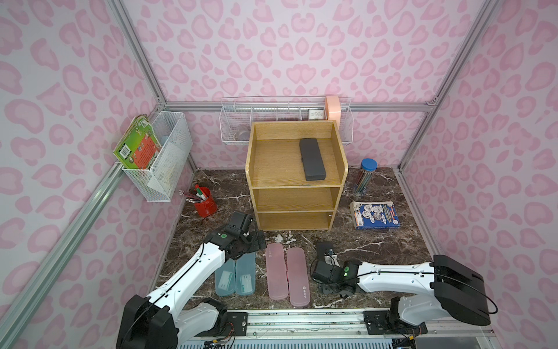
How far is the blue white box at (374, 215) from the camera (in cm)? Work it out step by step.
Edge pixels: (350, 215), (398, 215)
True size ≈ 21.6 cm
Size in pixels = 398 - 350 = 48 px
Focal length ≈ 220 px
Distance from the camera = focal length · true size / size in pixels = 220 · 21.6 / 48 = 99.0 cm
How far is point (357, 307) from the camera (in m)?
0.79
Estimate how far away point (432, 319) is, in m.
0.55
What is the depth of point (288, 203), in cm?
87.0
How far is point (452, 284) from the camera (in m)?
0.43
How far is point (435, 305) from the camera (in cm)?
50.5
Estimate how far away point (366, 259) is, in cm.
89.8
